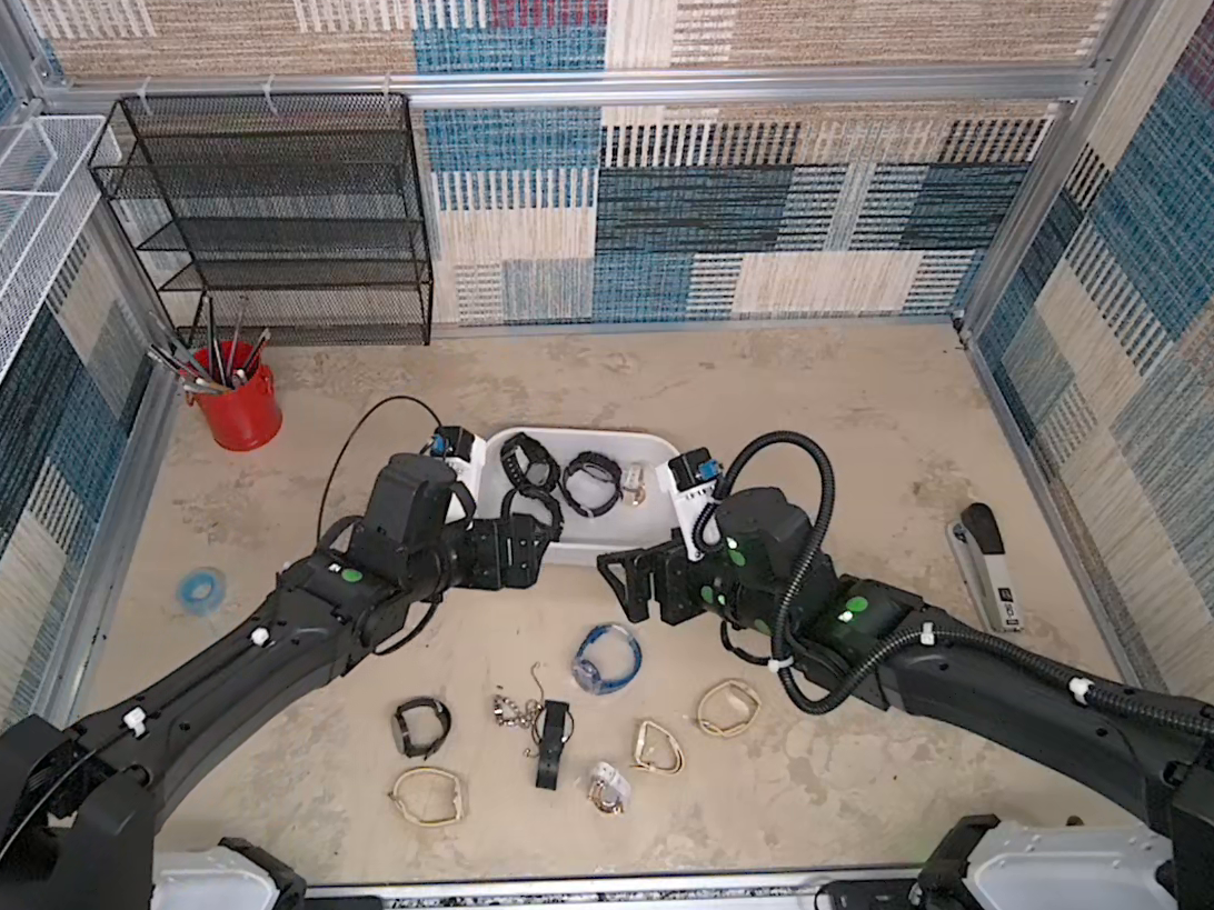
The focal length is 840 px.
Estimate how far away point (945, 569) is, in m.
0.986
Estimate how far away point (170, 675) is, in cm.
50.9
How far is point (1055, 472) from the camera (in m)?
1.094
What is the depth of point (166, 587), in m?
0.970
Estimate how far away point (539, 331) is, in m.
1.267
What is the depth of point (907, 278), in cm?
122.2
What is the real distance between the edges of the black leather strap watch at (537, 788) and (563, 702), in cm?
8.9
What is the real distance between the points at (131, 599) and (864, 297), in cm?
106.5
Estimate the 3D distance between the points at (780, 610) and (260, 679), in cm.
36.3
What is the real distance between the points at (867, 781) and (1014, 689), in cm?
38.1
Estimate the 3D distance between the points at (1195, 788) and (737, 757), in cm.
47.7
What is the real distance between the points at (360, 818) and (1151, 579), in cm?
87.8
